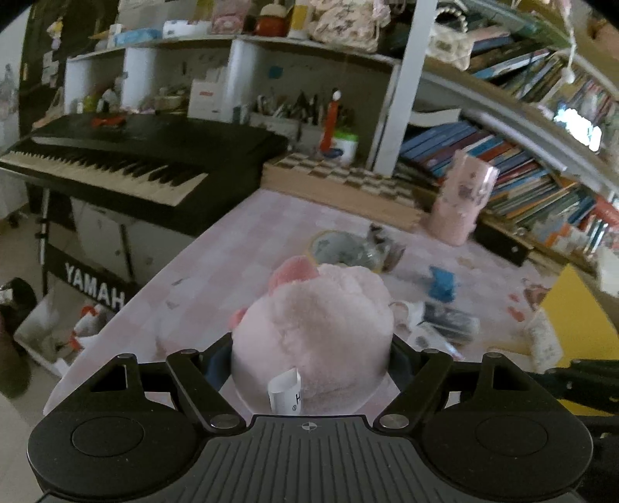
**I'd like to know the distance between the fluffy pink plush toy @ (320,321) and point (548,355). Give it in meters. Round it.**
Just about 0.32 m.

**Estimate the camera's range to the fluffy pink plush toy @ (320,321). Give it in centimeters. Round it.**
Somewhere near 10 cm.

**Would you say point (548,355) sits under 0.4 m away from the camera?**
yes

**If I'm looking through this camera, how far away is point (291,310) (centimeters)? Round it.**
Somewhere near 10 cm.

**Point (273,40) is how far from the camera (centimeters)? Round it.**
52 cm or so.

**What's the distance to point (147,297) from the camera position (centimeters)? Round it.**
The camera is 24 cm from point (147,297).

